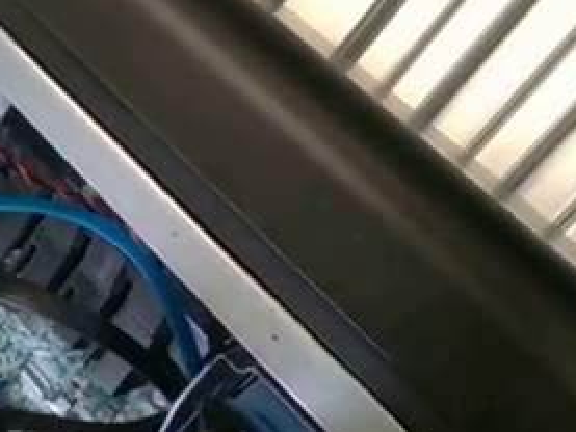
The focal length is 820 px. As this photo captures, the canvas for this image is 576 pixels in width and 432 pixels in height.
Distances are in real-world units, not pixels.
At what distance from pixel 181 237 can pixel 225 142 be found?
0.068ft

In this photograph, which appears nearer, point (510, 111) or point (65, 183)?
point (65, 183)

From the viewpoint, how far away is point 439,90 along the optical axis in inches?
12.37

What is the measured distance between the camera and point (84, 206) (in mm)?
227

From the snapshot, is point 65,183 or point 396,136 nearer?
point 396,136

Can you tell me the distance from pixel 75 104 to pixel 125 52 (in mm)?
16

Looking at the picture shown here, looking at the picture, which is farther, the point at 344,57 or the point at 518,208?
the point at 344,57

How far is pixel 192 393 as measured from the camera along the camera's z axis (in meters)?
0.175

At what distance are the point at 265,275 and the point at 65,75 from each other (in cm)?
6.1

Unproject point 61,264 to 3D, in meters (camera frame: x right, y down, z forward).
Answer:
(-0.073, 0.016, 0.258)

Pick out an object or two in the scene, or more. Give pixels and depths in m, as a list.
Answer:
- black case wall (333, 192): 0.151 m

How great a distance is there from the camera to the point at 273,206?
15.4cm

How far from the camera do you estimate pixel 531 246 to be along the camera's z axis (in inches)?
5.83

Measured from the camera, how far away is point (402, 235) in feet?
0.483

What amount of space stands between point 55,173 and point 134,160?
87mm

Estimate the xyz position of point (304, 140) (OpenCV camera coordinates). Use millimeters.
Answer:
(3, -14, 153)

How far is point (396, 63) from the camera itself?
0.320m

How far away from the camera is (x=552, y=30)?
301mm
